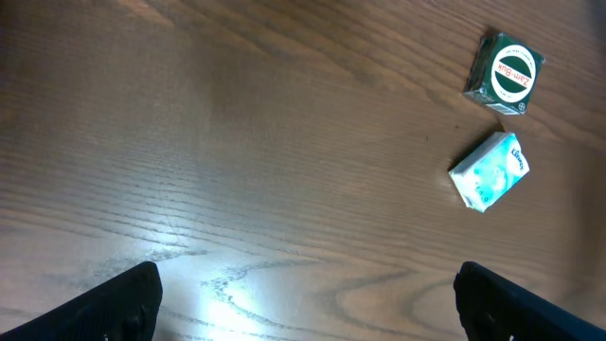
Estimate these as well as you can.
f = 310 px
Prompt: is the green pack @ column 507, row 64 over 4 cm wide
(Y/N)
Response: Y

